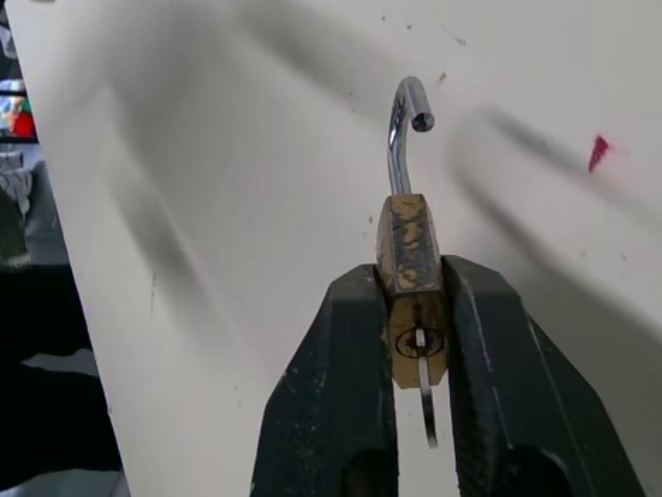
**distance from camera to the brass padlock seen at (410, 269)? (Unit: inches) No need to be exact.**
3 inches

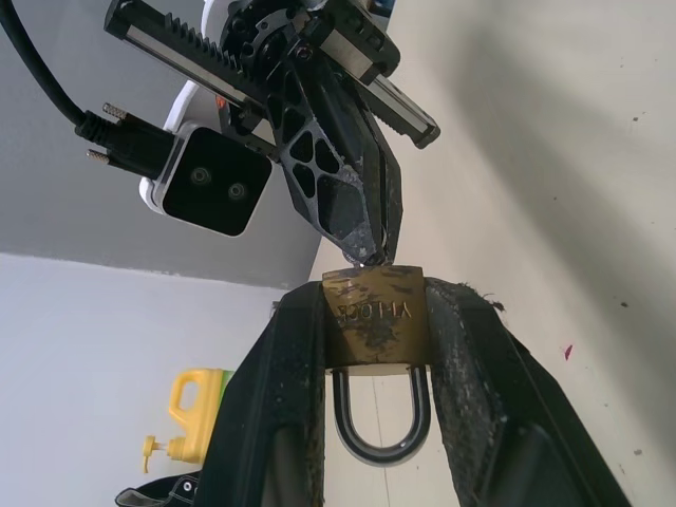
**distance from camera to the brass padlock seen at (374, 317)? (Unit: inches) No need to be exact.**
4 inches

